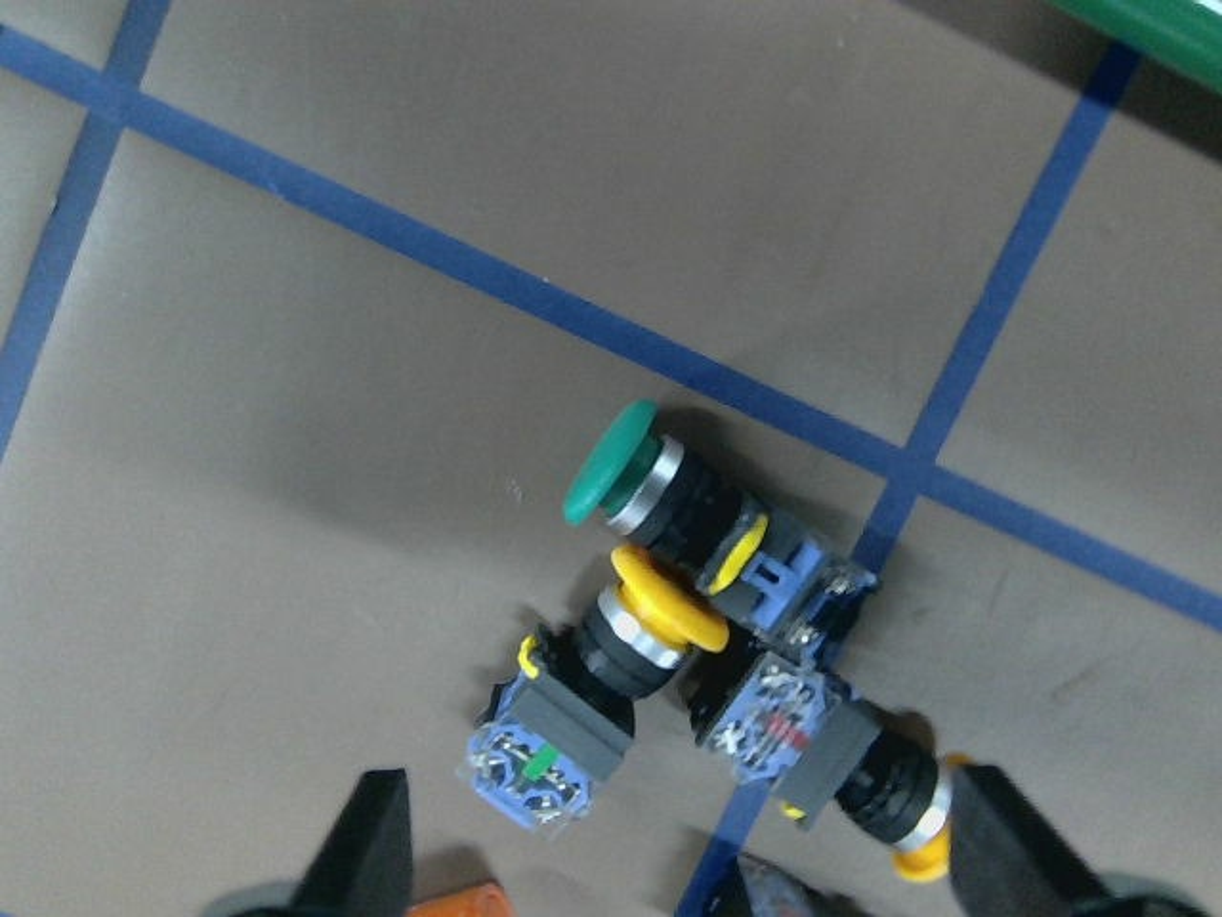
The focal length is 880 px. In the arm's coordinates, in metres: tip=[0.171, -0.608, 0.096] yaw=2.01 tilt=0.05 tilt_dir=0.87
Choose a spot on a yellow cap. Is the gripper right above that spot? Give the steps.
Yellow cap: pixel (669, 610)
Where the gripper would land: (658, 647)
Error right in the image ≈ 0.003 m
Error up in the image ≈ 0.011 m
Image right, in the arm's axes = (cos(yaw), sin(yaw)) = (cos(2.01), sin(2.01)) = (-0.425, 0.905)
Image up, in the arm's axes = (-sin(yaw), cos(yaw)) = (-0.905, -0.425)
Move = error right * image right + error up * image up = 0.003 * (-0.425, 0.905) + 0.011 * (-0.905, -0.425) = (-0.011, -0.002) m
Target = tip + move = (0.171, -0.608) + (-0.011, -0.002) = (0.160, -0.610) m
Distance to move = sqrt((-0.011)^2 + (-0.002)^2) = 0.011 m
Lined up (within 0.02 m)? 0.011 < 0.02, so yes
